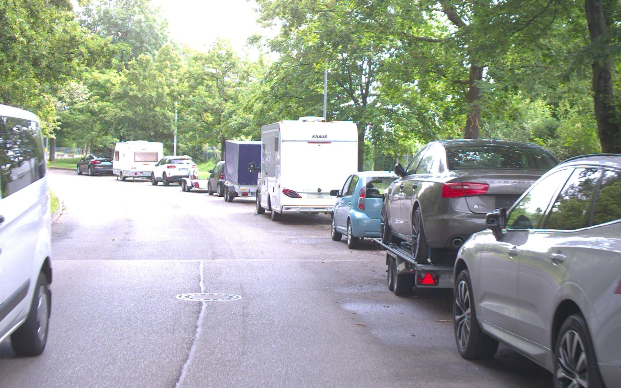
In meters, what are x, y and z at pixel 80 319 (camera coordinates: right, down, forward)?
(-2.28, 1.28, 11.06)

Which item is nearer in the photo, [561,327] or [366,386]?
[561,327]

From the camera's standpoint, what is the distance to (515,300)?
25.2ft

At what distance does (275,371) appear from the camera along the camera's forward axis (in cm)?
864

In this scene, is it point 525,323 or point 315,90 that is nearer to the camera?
point 525,323

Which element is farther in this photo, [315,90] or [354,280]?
[315,90]

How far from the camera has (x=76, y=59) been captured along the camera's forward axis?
2677 centimetres

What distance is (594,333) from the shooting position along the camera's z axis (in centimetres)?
599

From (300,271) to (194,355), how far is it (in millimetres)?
7649

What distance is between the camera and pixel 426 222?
12337 mm

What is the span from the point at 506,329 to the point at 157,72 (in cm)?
7199

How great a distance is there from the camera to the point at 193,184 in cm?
5404

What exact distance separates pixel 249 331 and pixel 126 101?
6910 cm

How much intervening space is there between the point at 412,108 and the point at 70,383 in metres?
32.6

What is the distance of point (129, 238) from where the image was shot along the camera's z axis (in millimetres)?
23960

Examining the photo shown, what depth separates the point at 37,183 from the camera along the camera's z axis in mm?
8464

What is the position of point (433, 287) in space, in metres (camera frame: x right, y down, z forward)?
(1.34, 1.04, 11.89)

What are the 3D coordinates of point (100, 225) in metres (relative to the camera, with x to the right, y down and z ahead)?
(-5.43, 0.91, 28.84)

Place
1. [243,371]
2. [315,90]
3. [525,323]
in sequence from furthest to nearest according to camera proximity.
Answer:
1. [315,90]
2. [243,371]
3. [525,323]

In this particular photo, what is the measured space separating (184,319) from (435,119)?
31.5 m

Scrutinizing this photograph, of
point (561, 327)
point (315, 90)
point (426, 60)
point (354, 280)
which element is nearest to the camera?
point (561, 327)

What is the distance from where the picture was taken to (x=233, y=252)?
20595 millimetres

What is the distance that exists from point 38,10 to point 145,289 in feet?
47.6
